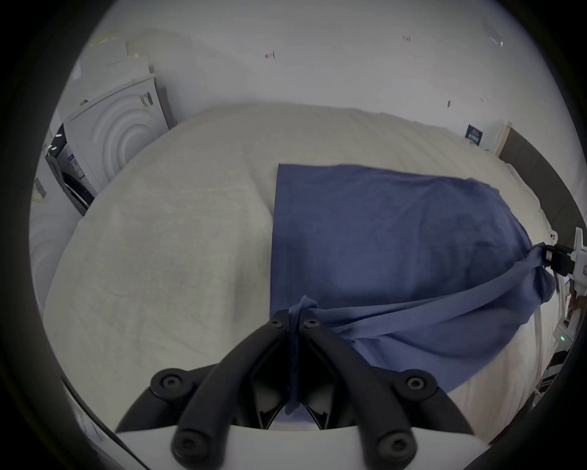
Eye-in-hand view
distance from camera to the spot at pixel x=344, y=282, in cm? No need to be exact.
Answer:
16 cm
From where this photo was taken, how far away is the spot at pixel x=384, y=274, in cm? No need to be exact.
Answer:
16 cm
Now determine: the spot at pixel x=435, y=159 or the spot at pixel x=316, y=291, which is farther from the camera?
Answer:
the spot at pixel x=435, y=159
